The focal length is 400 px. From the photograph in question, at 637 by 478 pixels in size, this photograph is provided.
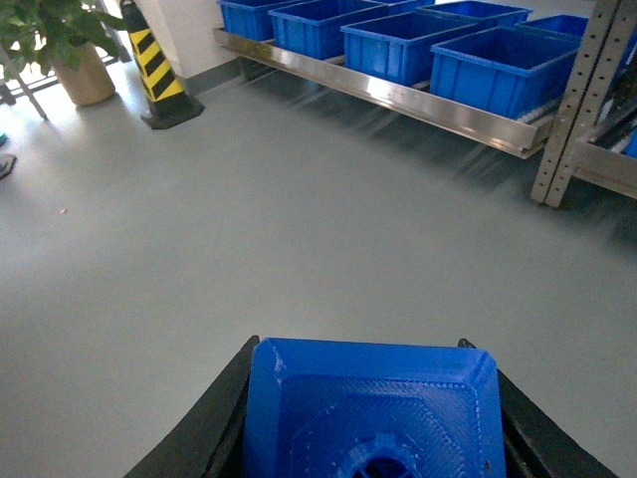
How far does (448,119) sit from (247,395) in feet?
4.843

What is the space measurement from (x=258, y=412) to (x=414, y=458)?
1.04 inches

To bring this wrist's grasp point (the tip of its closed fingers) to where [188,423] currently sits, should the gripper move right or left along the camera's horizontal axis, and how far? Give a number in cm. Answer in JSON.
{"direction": "left", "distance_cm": 3.3}

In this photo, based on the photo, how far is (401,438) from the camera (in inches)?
2.58

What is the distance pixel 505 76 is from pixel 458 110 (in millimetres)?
179

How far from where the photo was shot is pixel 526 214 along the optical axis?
4.805 feet

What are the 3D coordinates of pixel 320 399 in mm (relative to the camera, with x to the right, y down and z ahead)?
(-1, 25, 66)

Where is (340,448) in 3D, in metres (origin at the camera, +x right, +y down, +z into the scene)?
(0.002, 0.033, 0.066)

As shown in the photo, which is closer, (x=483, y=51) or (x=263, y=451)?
(x=263, y=451)

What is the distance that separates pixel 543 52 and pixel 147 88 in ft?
6.426

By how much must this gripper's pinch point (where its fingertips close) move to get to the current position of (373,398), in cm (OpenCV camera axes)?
(-0.1, 0.3, -3.3)

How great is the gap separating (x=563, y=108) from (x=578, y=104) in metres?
0.040

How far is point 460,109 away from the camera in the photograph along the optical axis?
4.392ft

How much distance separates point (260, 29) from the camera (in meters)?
2.007

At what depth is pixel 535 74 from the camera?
1.163 metres

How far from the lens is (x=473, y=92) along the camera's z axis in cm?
131.4

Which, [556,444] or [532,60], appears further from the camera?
[532,60]

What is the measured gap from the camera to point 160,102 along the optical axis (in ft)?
7.428

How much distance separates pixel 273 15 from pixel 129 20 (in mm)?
754

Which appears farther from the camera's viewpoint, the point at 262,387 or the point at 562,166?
the point at 562,166

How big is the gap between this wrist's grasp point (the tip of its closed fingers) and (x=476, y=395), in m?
0.038

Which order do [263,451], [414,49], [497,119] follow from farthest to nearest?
[414,49], [497,119], [263,451]

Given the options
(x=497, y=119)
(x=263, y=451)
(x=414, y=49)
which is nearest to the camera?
(x=263, y=451)

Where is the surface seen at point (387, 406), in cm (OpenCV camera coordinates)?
(1.0, 2.7, 6.7)

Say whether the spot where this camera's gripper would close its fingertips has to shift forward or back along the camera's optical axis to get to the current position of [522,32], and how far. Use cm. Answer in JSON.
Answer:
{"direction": "forward", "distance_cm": 143.1}

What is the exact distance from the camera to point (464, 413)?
0.214 ft

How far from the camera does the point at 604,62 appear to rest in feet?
3.537
